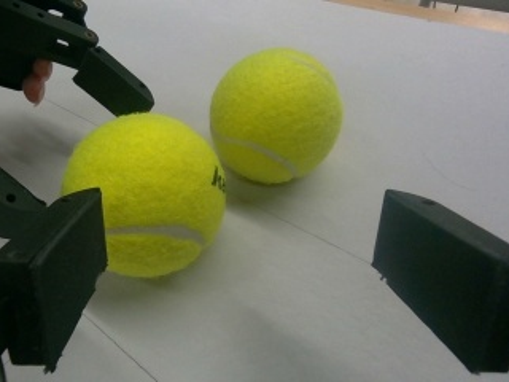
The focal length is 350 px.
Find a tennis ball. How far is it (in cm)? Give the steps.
Pixel: (274, 102)
Opposite edges: (214, 136), (337, 95)
Apparent size = √((337 − 214)² + (136 − 95)²) = 130 px
Physical size ≈ 6.0 cm
Distance = focal length × physical size ÷ apparent size = 350 × 6.0 ÷ 130 = 16.2 cm
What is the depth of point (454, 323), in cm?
7.1
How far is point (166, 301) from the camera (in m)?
0.148
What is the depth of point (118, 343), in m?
0.137
